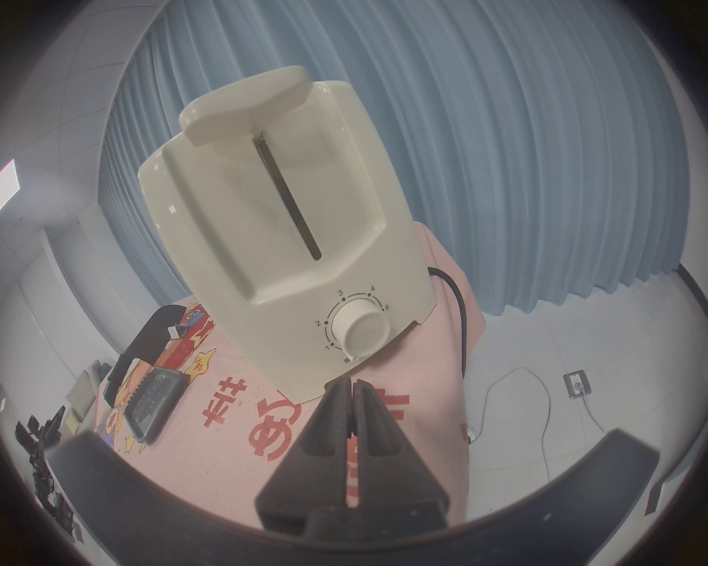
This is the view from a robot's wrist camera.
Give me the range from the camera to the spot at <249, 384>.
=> Approximately 141 millimeters.
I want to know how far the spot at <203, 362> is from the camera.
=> About 198 millimeters.
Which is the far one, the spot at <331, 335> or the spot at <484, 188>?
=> the spot at <484, 188>
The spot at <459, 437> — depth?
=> Depth: 73 millimeters.
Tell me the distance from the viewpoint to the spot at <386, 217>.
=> Close to 100 millimeters.
